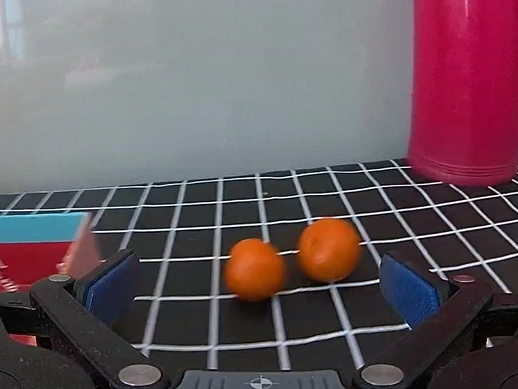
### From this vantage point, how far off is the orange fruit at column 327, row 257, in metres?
~0.254 m.

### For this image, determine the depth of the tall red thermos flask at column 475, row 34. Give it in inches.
~13.8 in.

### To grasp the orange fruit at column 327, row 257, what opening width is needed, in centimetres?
~4.1 cm.

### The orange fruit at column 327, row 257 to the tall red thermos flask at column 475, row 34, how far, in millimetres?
~264 mm.

